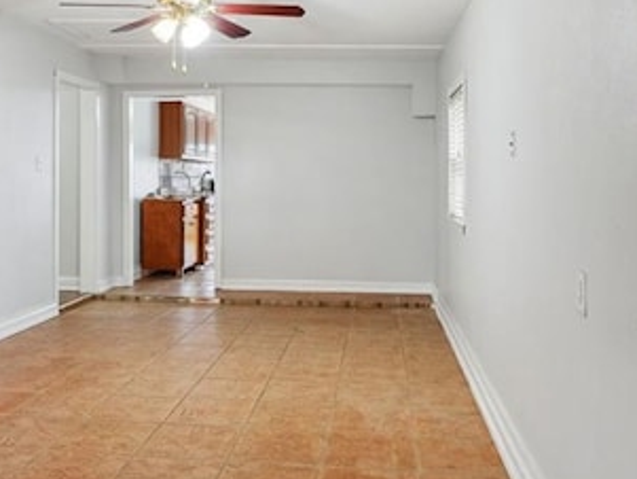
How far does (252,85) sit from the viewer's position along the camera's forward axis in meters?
7.21

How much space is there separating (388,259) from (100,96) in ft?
10.9

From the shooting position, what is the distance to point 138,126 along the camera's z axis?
8.02 m

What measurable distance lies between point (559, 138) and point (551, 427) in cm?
96

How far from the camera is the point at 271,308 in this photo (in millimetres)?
6623

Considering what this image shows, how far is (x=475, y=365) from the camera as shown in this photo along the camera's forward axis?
4.35 meters

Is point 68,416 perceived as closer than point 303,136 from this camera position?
Yes

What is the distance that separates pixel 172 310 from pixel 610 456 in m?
4.89

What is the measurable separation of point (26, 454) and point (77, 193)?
4.57 metres

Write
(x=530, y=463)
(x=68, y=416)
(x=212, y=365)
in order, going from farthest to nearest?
1. (x=212, y=365)
2. (x=68, y=416)
3. (x=530, y=463)

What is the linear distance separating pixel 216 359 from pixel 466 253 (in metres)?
1.79

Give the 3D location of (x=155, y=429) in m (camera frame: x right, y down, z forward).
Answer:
(-0.78, 0.89, 3.46)

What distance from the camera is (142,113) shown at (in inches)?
321

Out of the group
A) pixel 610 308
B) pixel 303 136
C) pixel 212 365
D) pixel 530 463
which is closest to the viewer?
pixel 610 308

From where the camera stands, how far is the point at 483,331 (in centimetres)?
413

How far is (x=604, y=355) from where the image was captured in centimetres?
199

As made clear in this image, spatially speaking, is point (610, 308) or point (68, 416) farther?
point (68, 416)

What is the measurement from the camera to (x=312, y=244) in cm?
745

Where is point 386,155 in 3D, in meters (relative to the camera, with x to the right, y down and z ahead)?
(0.67, -0.86, 7.34)

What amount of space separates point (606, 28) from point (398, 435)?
7.13 ft

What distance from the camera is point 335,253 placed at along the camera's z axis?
7469 mm

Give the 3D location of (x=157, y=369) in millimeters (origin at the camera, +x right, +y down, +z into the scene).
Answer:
(-1008, 800, 4486)

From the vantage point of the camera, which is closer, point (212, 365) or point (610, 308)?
point (610, 308)
